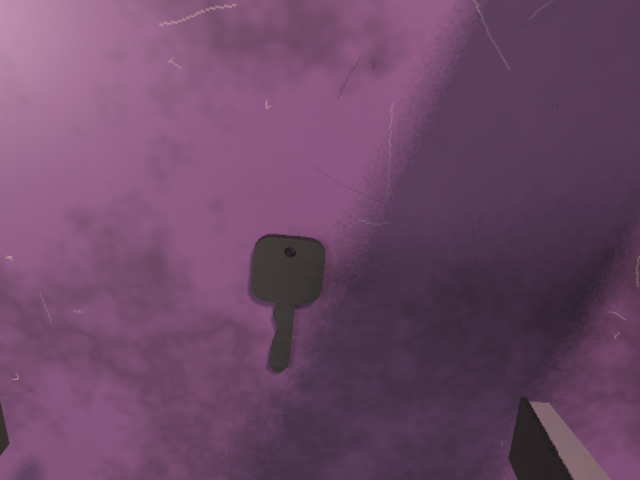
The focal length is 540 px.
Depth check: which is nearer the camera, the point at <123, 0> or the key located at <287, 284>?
That's the point at <123, 0>.
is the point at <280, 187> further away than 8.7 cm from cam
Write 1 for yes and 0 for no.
1
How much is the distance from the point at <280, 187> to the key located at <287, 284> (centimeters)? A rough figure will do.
~3 cm
